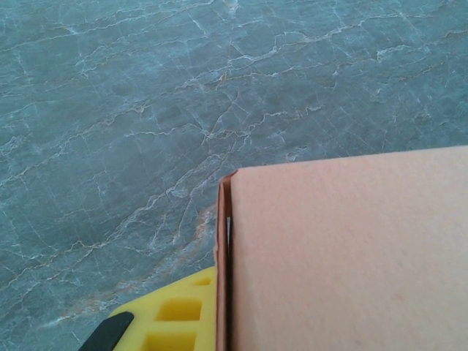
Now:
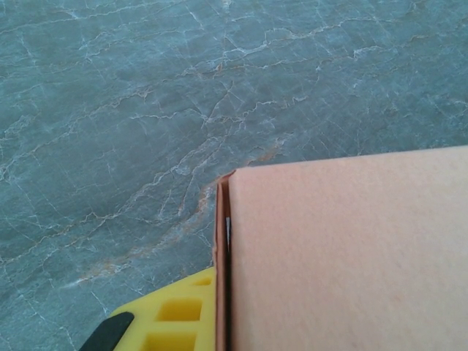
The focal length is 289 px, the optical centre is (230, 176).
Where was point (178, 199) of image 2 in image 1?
[173, 226]
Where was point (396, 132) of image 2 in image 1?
[430, 143]
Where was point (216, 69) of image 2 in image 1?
[219, 79]
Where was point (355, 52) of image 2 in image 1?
[379, 53]
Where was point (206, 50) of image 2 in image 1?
[209, 59]
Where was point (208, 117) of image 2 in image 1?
[210, 132]
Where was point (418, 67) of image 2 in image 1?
[456, 66]
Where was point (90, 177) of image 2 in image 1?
[78, 201]
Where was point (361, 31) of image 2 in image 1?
[385, 29]
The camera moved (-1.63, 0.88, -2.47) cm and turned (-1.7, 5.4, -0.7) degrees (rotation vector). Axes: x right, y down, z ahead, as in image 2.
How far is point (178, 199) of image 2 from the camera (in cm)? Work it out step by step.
In image 1: (173, 226)
Lens distortion: small
With the camera's turn undone = (173, 226) rotated by (1.7, -5.4, 0.7) degrees = (144, 217)
Parallax in x = 144 - 178 = -34 px
Pixels from centre = 144 - 230 = -86 px
Depth = (focal length × move right - pixels from centre × move ahead) / parallax = (289 × (-1.63) - (-86) × (-2.47)) / (-34) = (-471.07 - 212.42) / (-34) = -683.49 / (-34) = 20.1 cm
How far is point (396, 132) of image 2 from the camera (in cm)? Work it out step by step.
In image 1: (430, 143)
Lens distortion: small
With the camera's turn undone = (430, 143) rotated by (1.7, -5.4, 0.7) degrees = (393, 139)
Parallax in y = 139 - 132 = 7 px, too small to triangulate
Depth ≈ 26.1 cm
